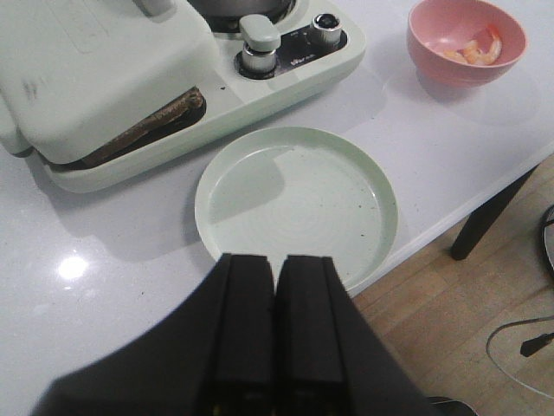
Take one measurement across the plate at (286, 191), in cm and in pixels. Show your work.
Actual span ≈ 18.4 cm
Opposite edges: (198, 185), (397, 221)
Span in pixels = √((397 − 198)² + (221 − 185)²) = 202 px
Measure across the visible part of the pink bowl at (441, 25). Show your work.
Actual span ≈ 13.3 cm
Opposite edges: (408, 43), (526, 43)
Span in pixels = 526 − 408 = 118 px
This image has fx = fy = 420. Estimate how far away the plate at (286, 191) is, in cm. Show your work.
Depth = focal length × actual span ÷ span in pixels = 420 × 18.4 ÷ 202 = 38.3 cm
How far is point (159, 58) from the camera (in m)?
0.326
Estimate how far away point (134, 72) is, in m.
0.323
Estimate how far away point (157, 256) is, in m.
0.369
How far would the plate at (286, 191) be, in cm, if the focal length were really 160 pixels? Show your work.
Depth = focal length × actual span ÷ span in pixels = 160 × 18.4 ÷ 202 = 14.6 cm
